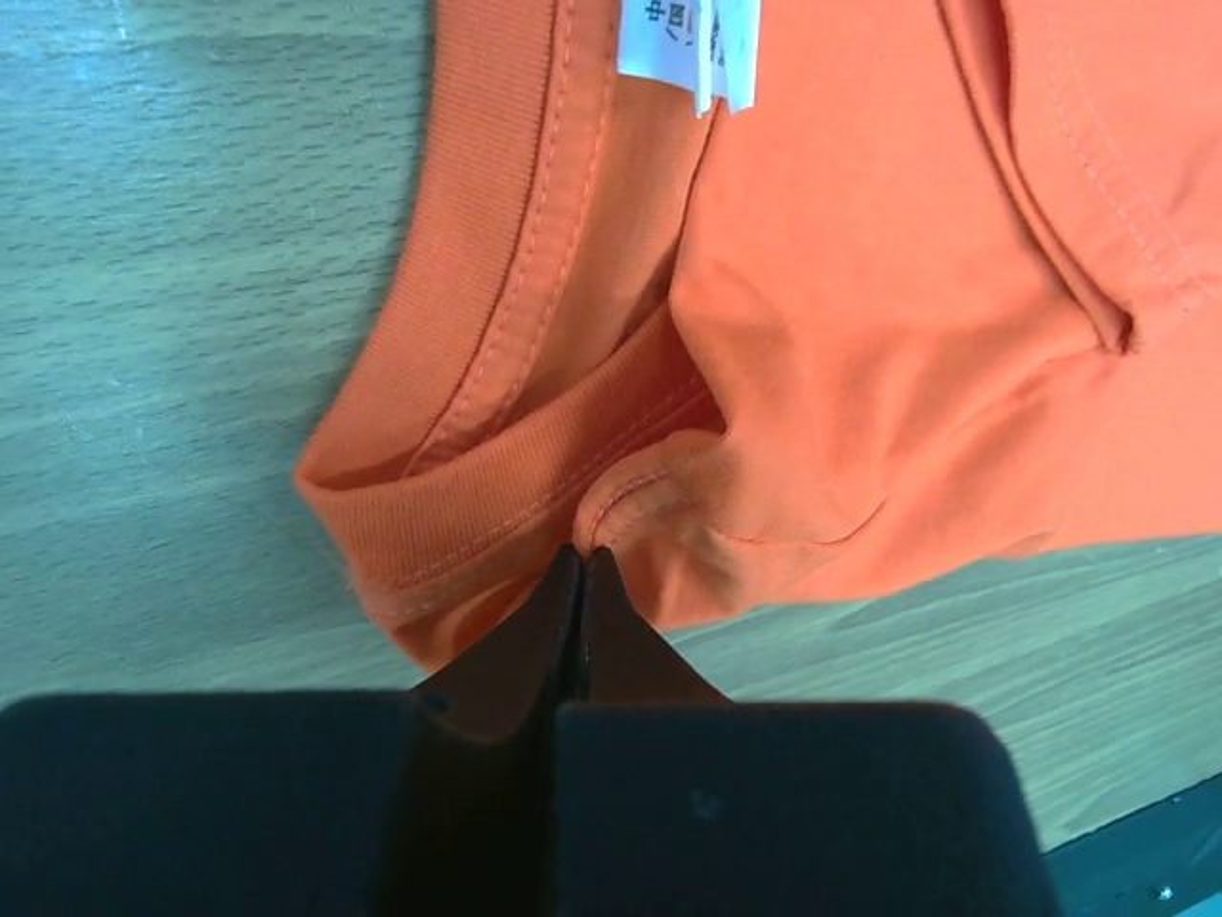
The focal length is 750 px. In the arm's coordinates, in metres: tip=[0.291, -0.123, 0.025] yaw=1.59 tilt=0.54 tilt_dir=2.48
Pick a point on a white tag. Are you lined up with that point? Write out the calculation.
White tag: pixel (663, 33)
Spot straight below the gripper: (567, 535)
Offset right in the picture ≈ 0.016 m
Offset up in the picture ≈ 0.092 m
Picture right, in the arm's axes = (cos(yaw), sin(yaw)) = (cos(1.59), sin(1.59)) = (-0.019, 1.000)
Picture up, in the arm's axes = (-sin(yaw), cos(yaw)) = (-1.000, -0.019)
Move = offset right × picture right + offset up × picture up = 0.016 × (-0.019, 1.000) + 0.092 × (-1.000, -0.019) = (-0.092, 0.014) m
Target = tip + move = (0.291, -0.123) + (-0.092, 0.014) = (0.199, -0.109) m
Distance to move = √((-0.092)² + 0.014²) = 0.093 m
Lined up (within 0.02 m)? 0.093 ≥ 0.02, so no
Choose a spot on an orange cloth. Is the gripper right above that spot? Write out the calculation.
Orange cloth: pixel (860, 335)
Spot straight below the gripper: (567, 535)
Offset right in the picture ≈ 0.066 m
Offset up in the picture ≈ 0.037 m
Picture right, in the arm's axes = (cos(yaw), sin(yaw)) = (cos(1.59), sin(1.59)) = (-0.019, 1.000)
Picture up, in the arm's axes = (-sin(yaw), cos(yaw)) = (-1.000, -0.019)
Move = offset right × picture right + offset up × picture up = 0.066 × (-0.019, 1.000) + 0.037 × (-1.000, -0.019) = (-0.038, 0.065) m
Target = tip + move = (0.291, -0.123) + (-0.038, 0.065) = (0.253, -0.058) m
Distance to move = √((-0.038)² + 0.065²) = 0.075 m
Lined up (within 0.02 m)? 0.075 ≥ 0.02, so no
